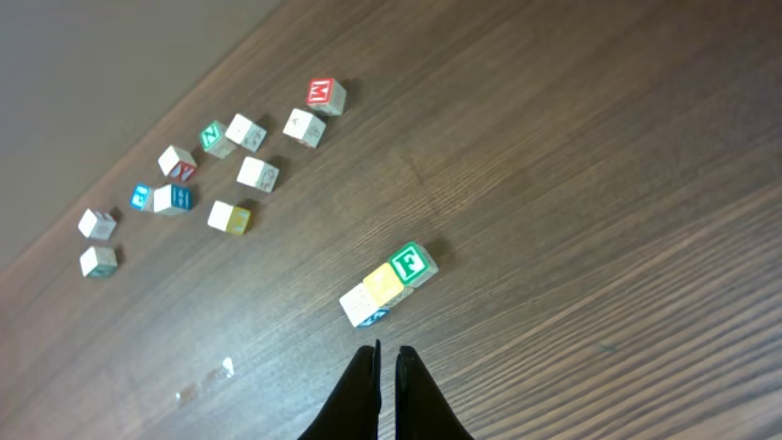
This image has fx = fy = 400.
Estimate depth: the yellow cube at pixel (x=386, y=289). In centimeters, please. about 35 centimeters
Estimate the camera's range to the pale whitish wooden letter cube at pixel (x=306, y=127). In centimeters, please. about 43 centimeters
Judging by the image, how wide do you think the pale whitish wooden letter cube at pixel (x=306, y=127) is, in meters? about 0.04 meters
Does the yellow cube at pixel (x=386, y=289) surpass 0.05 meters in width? no
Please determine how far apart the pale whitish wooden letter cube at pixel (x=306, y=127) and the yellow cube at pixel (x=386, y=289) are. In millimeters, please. about 200 millimeters
